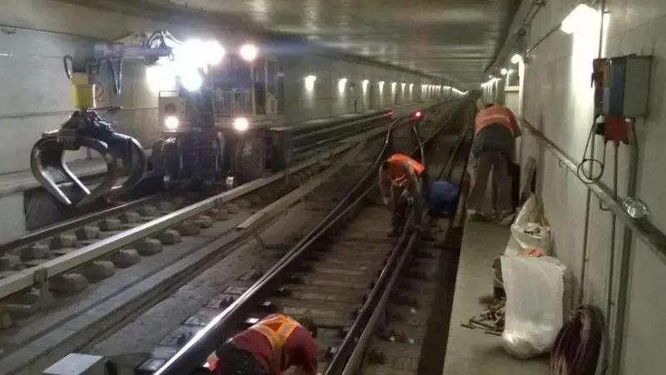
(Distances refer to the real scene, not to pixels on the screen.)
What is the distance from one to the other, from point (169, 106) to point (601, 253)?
11.4 meters

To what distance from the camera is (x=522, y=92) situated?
1200cm

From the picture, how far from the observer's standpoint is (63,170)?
9.01 m

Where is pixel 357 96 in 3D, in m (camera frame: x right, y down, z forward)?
(1.28, -4.73, 33.44)

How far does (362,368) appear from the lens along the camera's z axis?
5797 mm

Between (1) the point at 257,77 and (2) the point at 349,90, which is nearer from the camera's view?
(1) the point at 257,77

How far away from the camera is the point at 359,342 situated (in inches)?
231

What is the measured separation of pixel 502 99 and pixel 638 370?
713 inches

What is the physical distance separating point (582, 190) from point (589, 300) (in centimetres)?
88

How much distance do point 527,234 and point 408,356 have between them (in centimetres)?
182

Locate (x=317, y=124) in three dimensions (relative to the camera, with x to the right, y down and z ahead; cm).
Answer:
(-60, -243, 2488)

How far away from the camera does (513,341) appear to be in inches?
196

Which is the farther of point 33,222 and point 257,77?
point 257,77

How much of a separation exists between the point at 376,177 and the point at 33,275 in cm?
982

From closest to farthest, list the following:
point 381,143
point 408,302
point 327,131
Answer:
point 408,302 → point 381,143 → point 327,131

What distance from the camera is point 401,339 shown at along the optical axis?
21.2 ft

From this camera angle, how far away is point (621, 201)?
3.58 meters

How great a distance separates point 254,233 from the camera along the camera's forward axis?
10094 mm

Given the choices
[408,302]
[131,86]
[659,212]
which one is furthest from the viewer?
[131,86]

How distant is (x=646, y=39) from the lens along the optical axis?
3215 millimetres

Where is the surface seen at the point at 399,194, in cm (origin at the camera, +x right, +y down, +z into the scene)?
(98, 10, 950)

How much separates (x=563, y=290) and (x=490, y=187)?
603 cm

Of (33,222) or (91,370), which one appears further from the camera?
(33,222)
